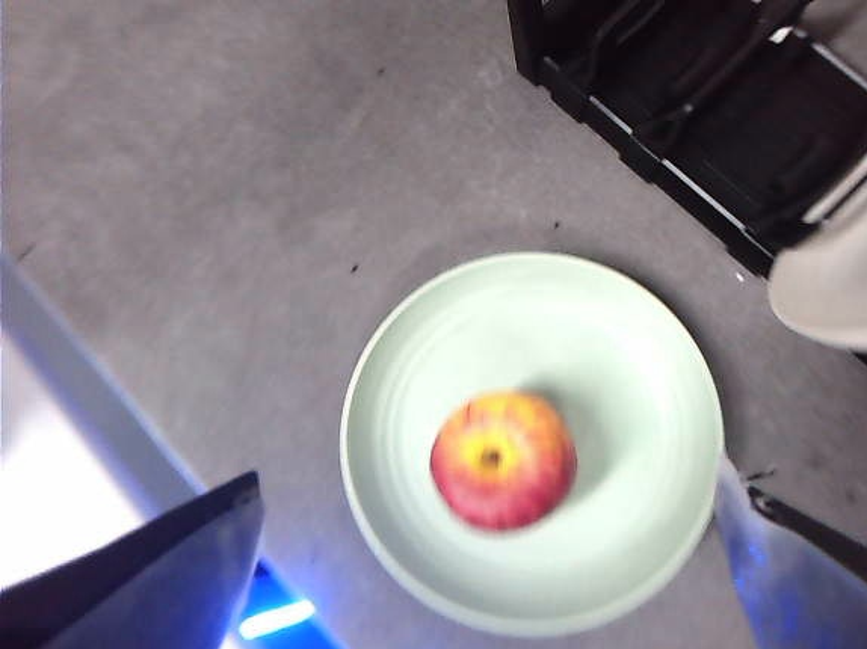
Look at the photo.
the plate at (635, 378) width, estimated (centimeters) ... 19.8
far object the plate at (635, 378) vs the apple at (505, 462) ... plate
